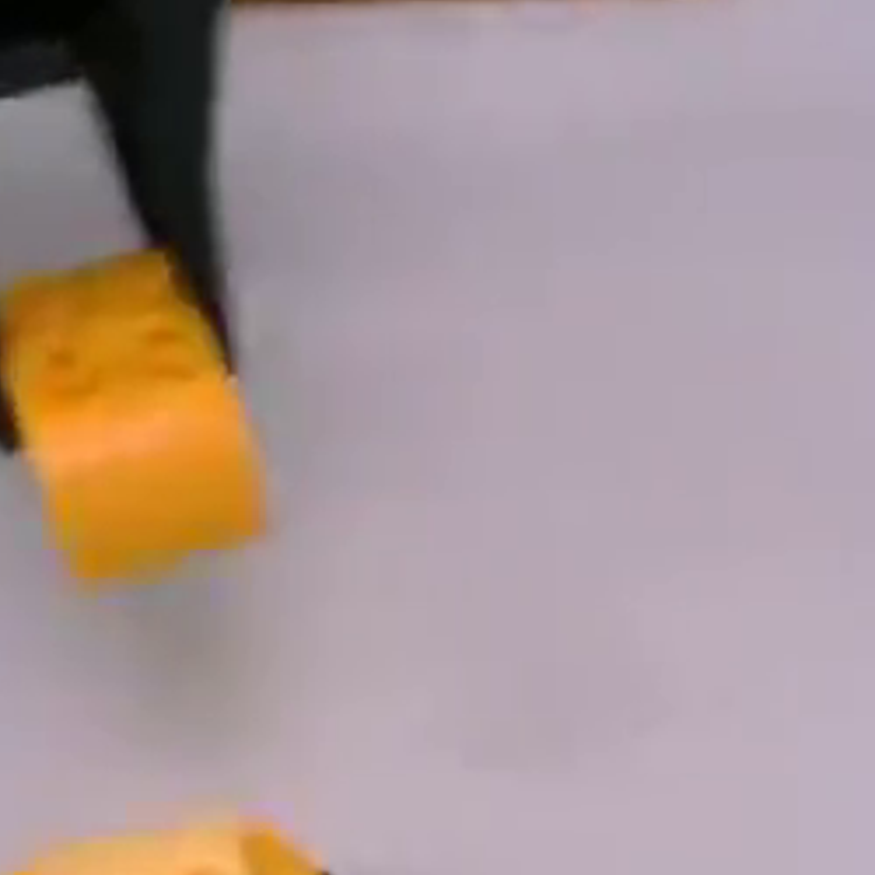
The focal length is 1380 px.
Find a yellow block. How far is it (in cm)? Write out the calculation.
Position in the image: (120, 393)
Edges: (28, 445), (232, 380)
Size in the image = sqrt((232 - 28)^2 + (445 - 380)^2) = 214 px
Real size ≈ 3.2 cm
Depth = focal length * real size / size in the image = 1380 * 3.2 / 214 = 20.6 cm
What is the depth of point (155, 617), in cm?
28.6
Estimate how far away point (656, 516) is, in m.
0.31
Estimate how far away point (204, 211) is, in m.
0.22
